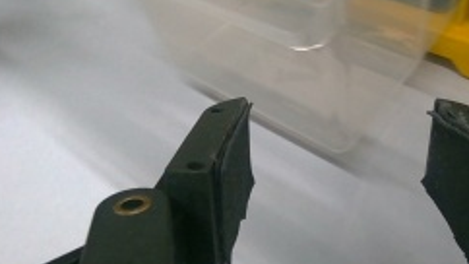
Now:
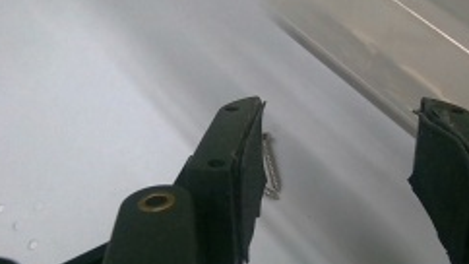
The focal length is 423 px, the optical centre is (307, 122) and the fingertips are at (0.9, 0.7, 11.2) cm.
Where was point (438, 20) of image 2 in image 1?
[322, 61]
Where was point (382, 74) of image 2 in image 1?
[283, 109]
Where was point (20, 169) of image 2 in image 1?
out of view
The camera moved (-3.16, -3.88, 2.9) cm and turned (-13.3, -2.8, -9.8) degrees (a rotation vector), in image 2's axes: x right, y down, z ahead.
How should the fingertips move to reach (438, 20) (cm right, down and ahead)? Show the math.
Match in image 1: (322, 61)
Lens distortion: small
Corrected for the turn = (322, 61) rotated by (13.3, 2.8, 9.8) degrees = (364, -39)
Disparity in x = 364 - 438 = -74 px
Pixels from centre = 364 - 307 = 57 px
Depth = (focal length * move right - pixels from centre * move ahead) / disparity = (423 * (-3.16) - 57 * 2.9) / (-74) = (-1336.68 - 165.3) / (-74) = -1501.98 / (-74) = 20.3 cm
Right of the camera = (x - centre x) * depth / focal length = (438 - 307) * 20.3 / 423 = 6.3 cm
Down from the camera = (y - centre y) * depth / focal length = (20 - 122) * 20.3 / 423 = -4.9 cm
Offset = (right, down, depth) - fingertips = (6.3, -4.9, 20.3) - (0.9, 0.7, 11.2) = (5.4, -5.6, 9.1) cm
If I closed now, would that point be between the fingertips? no
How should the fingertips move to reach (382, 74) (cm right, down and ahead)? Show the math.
Match in image 1: (283, 109)
Lens distortion: small
Corrected for the turn = (283, 109) rotated by (13.3, 2.8, 9.8) degrees = (314, 6)
Disparity in x = 314 - 382 = -68 px
Pixels from centre = 314 - 307 = 7 px
Depth = (focal length * move right - pixels from centre * move ahead) / disparity = (423 * (-3.16) - 7 * 2.9) / (-68) = (-1336.68 - 20.3) / (-68) = -1356.98 / (-68) = 20.0 cm
Right of the camera = (x - centre x) * depth / focal length = (382 - 307) * 20.0 / 423 = 3.5 cm
Down from the camera = (y - centre y) * depth / focal length = (74 - 122) * 20.0 / 423 = -2.3 cm
Offset = (right, down, depth) - fingertips = (3.5, -2.3, 20.0) - (0.9, 0.7, 11.2) = (2.6, -3.0, 8.8) cm
If I closed now, would that point be between the fingertips? no
